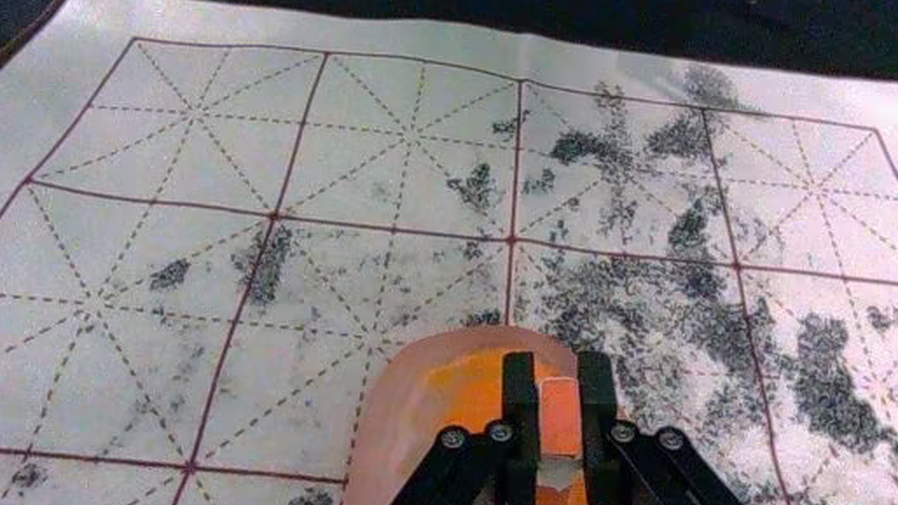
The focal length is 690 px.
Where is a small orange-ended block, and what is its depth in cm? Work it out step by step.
Position in the image: (559, 413)
Opposite edges: (560, 378), (560, 456)
Span in pixels = 456 - 378 = 78 px
True span ~ 1.7 cm
Depth = focal length * true span / span in pixels = 690 * 1.7 / 78 = 15.0 cm
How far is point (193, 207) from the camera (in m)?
0.280
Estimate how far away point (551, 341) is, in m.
0.248
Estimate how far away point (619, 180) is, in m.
0.322
